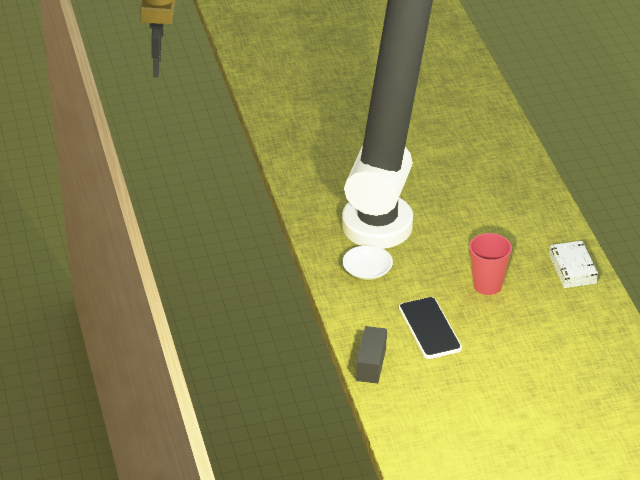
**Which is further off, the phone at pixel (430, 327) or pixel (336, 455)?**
pixel (336, 455)

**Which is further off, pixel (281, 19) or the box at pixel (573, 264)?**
pixel (281, 19)

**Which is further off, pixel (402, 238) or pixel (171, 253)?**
pixel (171, 253)

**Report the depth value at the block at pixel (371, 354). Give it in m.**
3.38

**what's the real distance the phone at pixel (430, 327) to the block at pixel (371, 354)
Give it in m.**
0.16

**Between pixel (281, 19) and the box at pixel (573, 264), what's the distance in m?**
1.00

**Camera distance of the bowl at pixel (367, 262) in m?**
3.62

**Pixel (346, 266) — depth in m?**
3.60

